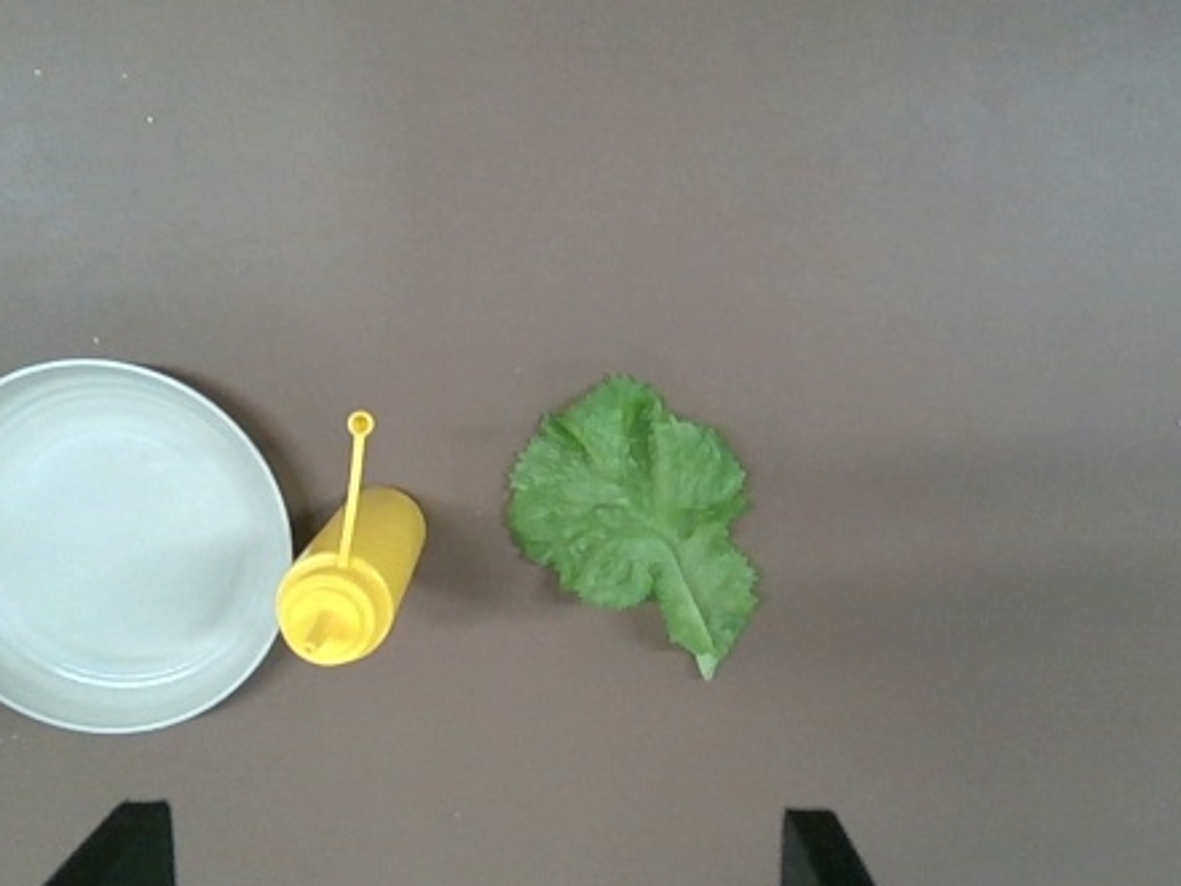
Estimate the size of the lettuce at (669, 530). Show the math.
Real span ≈ 14.8 cm
Edge pixels: (530, 437), (757, 589)
Span in the image = sqrt((757 - 530)^2 + (589 - 437)^2) = 273 px
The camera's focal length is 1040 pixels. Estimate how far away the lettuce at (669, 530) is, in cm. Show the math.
Distance from the camera = focal length * real span / span in the image = 1040 * 14.8 / 273 = 56.4 cm
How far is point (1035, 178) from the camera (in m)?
0.535
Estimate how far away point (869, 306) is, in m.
0.544
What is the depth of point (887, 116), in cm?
52.7
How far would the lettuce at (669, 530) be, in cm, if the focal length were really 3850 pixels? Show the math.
Distance from the camera = focal length * real span / span in the image = 3850 * 14.8 / 273 = 208.7 cm
